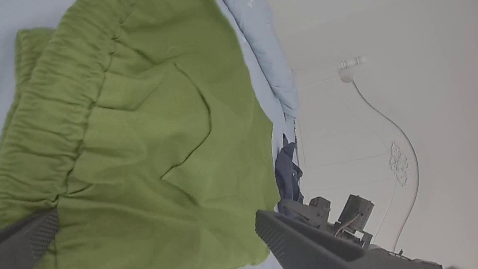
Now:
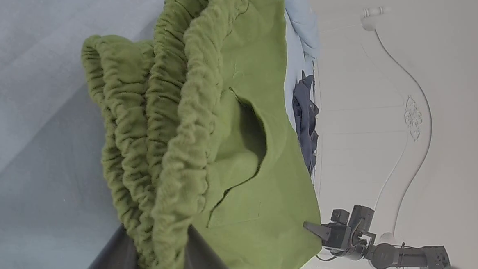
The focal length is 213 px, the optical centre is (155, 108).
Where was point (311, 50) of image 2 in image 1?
[291, 111]
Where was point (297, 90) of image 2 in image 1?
[278, 160]
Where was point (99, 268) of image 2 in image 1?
on the gripper
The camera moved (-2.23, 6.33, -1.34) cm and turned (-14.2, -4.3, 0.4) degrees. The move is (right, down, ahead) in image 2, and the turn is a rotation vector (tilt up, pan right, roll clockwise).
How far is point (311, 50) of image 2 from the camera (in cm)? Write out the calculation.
Match in image 1: (291, 111)
Lens distortion: too large to triangulate
Depth by eye ≈ 79.6 cm
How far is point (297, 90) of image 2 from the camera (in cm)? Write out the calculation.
Match in image 1: (278, 160)
Lens distortion: too large to triangulate
Depth by eye ≈ 52.6 cm
